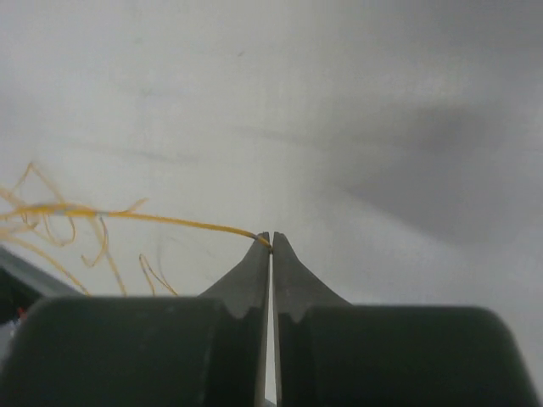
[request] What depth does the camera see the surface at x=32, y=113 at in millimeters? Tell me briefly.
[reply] Maybe 327 mm.
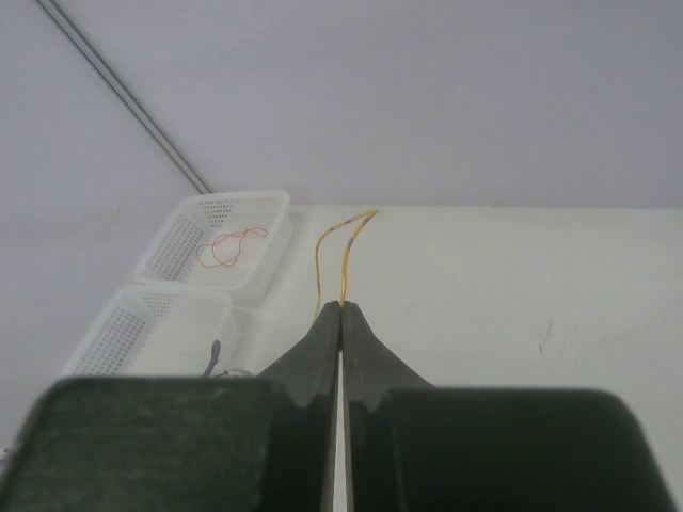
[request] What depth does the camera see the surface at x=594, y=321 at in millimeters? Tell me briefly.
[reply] Maybe 620 mm.
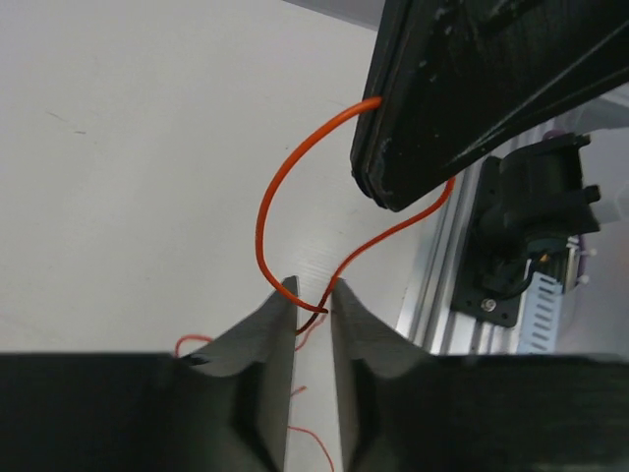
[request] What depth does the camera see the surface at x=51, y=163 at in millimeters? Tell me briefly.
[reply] Maybe 431 mm.
